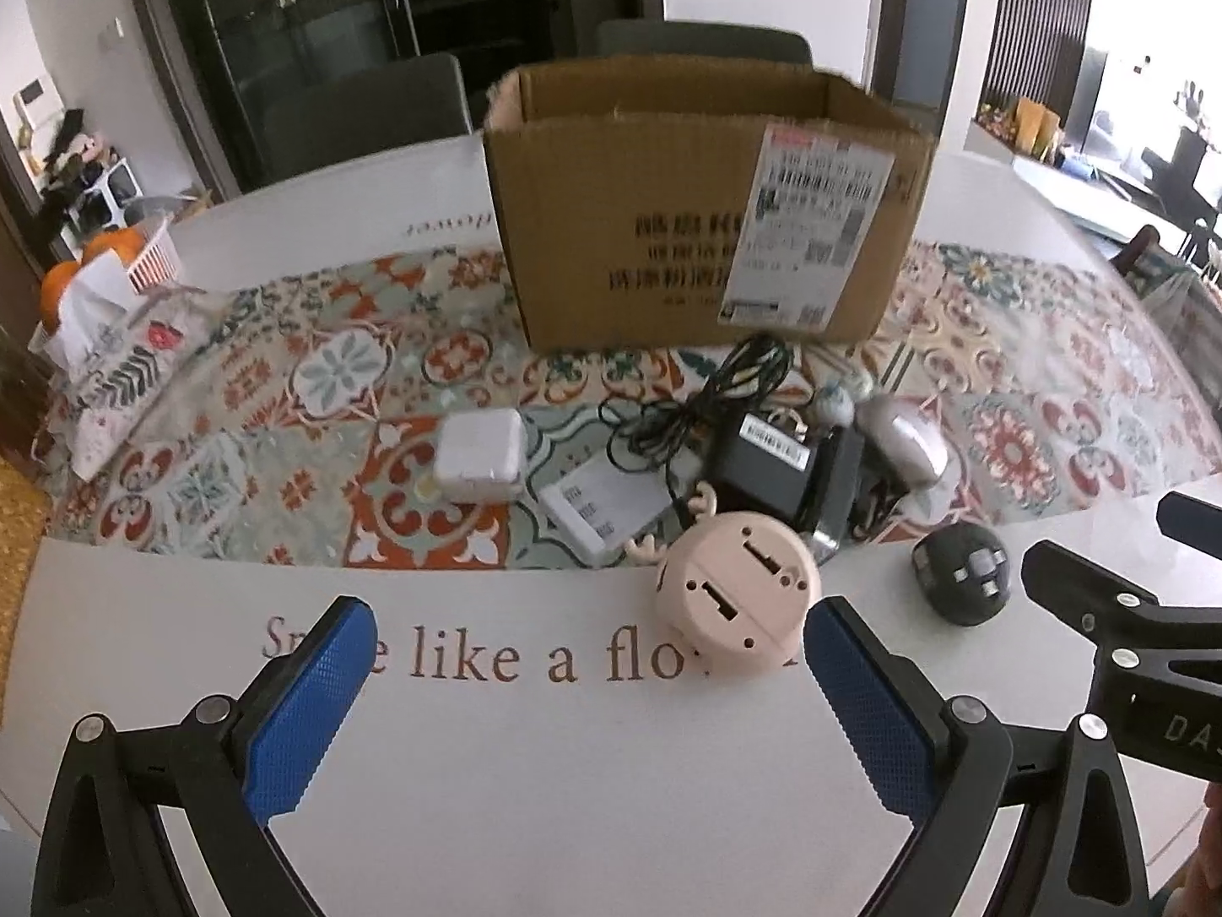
A grasp on the white cube charger at (480, 446) requires a jaw opening of about 1.8 inches.
In the comparison between the white cube charger at (480, 446) and the cardboard box at (621, 167), the closer to the camera is the cardboard box.
